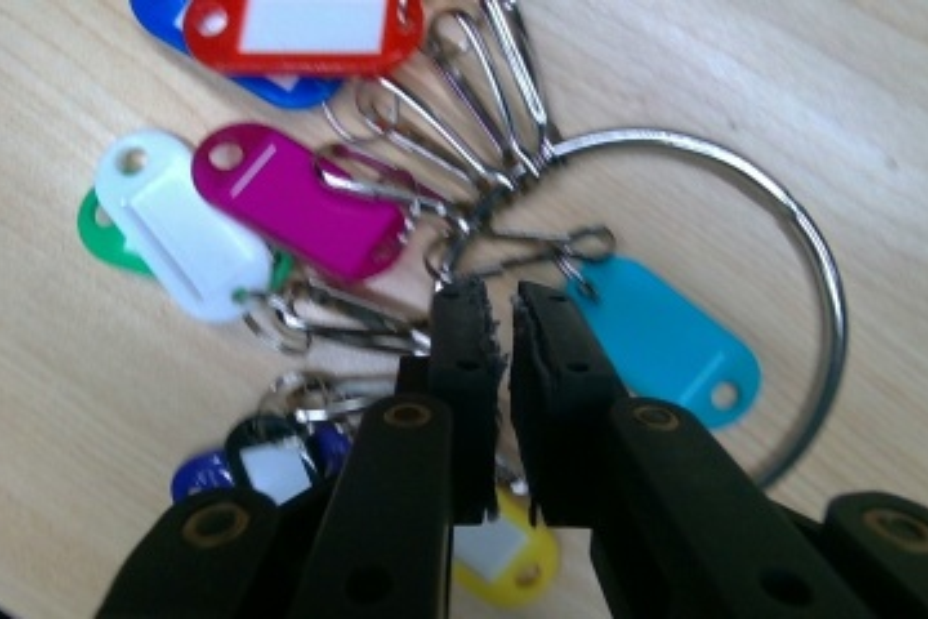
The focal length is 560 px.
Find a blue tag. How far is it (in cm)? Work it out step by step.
Position in the image: (684, 362)
Edges: (600, 300), (744, 408)
Size in pixels = √((744 − 600)² + (408 − 300)²) = 180 px
True size ≈ 3.9 cm
Depth = focal length × true size ÷ size in pixels = 560 × 3.9 ÷ 180 = 12.1 cm
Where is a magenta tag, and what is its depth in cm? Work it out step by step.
Position in the image: (338, 228)
Edges: (202, 141), (395, 259)
Size in pixels = √((395 − 202)² + (259 − 141)²) = 226 px
True size ≈ 4.9 cm
Depth = focal length × true size ÷ size in pixels = 560 × 4.9 ÷ 226 = 12.1 cm
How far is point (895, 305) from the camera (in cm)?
11.7
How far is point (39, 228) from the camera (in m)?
0.130
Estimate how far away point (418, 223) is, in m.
0.122
